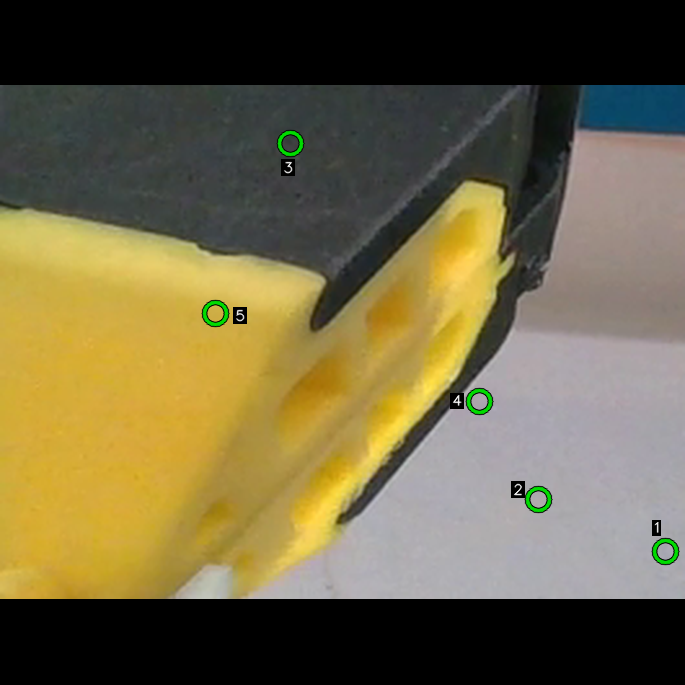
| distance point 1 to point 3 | 496 millimetres. |
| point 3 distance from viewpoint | 98 millimetres. |
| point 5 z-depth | 89 millimetres. |
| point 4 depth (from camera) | 660 millimetres. |
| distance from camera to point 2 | 583 millimetres. |
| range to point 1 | 542 millimetres. |
